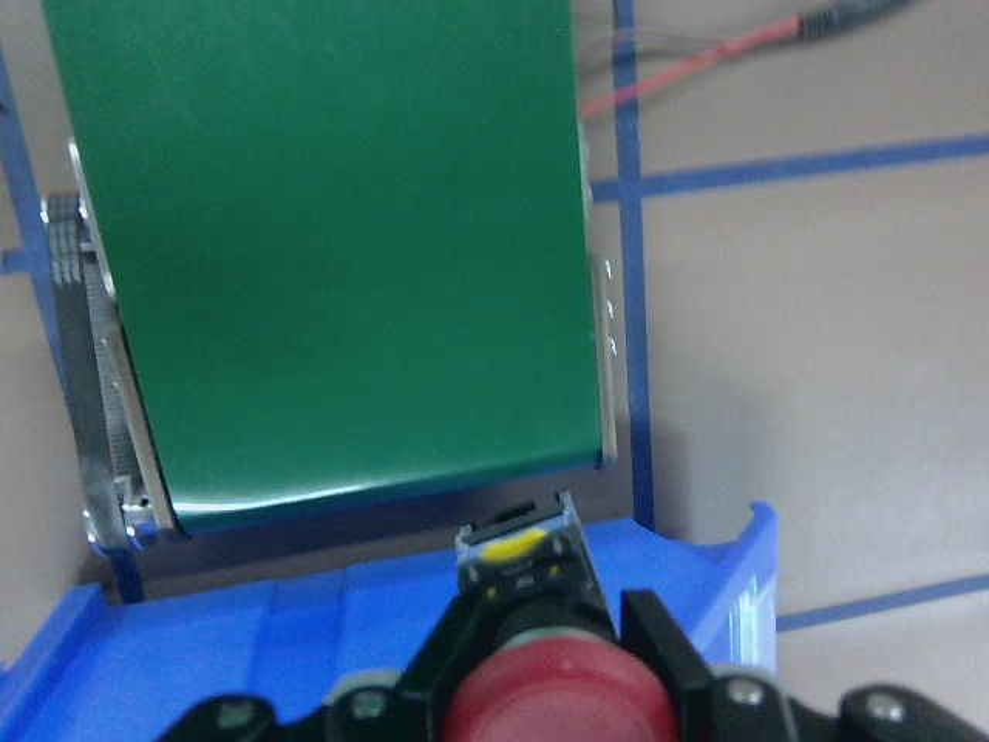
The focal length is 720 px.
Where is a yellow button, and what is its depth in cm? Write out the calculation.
Position in the image: (513, 547)
Opposite edges: (481, 559), (546, 535)
Span in pixels = √((546 - 481)² + (559 - 535)²) = 69 px
Physical span ≈ 1.6 cm
Depth = focal length · physical span / span in pixels = 720 · 1.6 / 69 = 16.7 cm
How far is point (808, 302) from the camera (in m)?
0.332
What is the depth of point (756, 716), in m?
0.103
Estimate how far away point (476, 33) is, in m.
0.217
